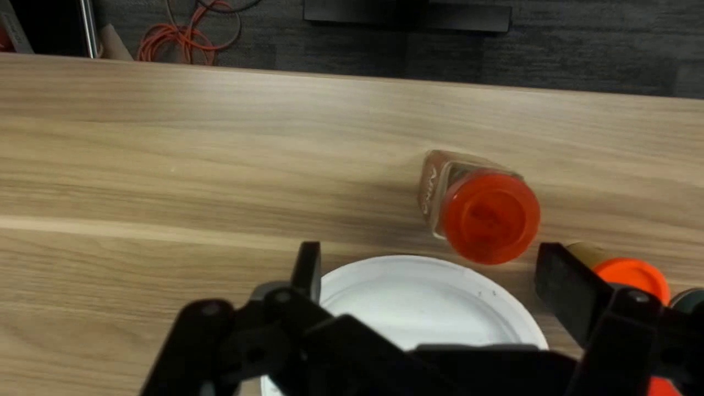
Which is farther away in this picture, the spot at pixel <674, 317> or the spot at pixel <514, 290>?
the spot at pixel <514, 290>
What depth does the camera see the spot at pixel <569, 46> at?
51.0 in
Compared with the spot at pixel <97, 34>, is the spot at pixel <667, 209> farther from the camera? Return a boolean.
false
